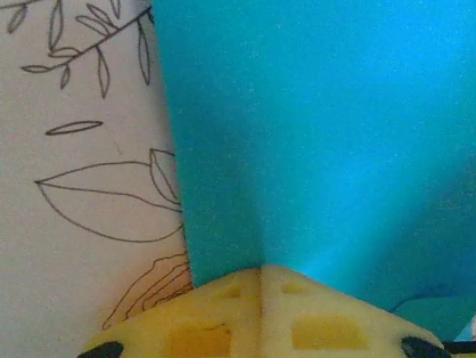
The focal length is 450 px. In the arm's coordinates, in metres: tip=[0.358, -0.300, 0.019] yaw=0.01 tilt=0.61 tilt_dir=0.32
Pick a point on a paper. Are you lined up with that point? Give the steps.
Paper: pixel (342, 81)
Where the gripper would land if it went straight down: (258, 286)
Offset right in the picture ≈ 0.016 m
Offset up in the picture ≈ 0.043 m
Picture right, in the arm's axes = (cos(yaw), sin(yaw)) = (cos(0.01), sin(0.01)) = (1.000, 0.010)
Picture up, in the arm's axes = (-sin(yaw), cos(yaw)) = (-0.010, 1.000)
Move = offset right × picture right + offset up × picture up = 0.016 × (1.000, 0.010) + 0.043 × (-0.010, 1.000) = (0.016, 0.043) m
Target = tip + move = (0.358, -0.300) + (0.016, 0.043) = (0.374, -0.257) m
Length of the move = √(0.016² + 0.043²) = 0.046 m
Lined up (within 0.02 m)? 0.046 ≥ 0.02, so no
